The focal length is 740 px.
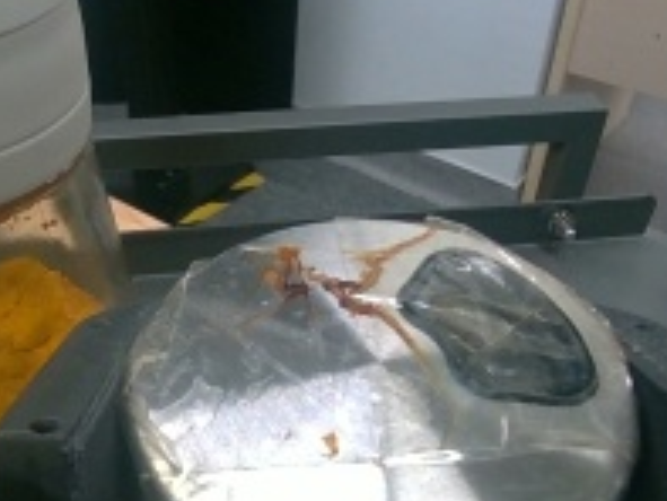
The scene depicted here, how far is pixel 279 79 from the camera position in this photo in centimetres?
174.3

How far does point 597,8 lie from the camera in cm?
139.5

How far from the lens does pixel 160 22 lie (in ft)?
4.711

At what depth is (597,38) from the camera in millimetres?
1424

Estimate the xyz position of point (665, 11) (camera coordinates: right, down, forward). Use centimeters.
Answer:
(57.5, -41.2, 134.2)

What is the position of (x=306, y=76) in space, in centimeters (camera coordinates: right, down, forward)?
(-6.9, -42.0, 182.6)

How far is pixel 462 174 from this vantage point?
1.879 meters

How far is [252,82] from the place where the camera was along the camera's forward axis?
1.697 m

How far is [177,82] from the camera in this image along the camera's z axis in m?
1.542

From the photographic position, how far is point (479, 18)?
1.524 metres

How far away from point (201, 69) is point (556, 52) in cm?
71.7

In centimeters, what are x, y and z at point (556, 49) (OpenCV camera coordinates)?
(42.4, -38.1, 146.0)

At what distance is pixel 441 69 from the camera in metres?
1.623
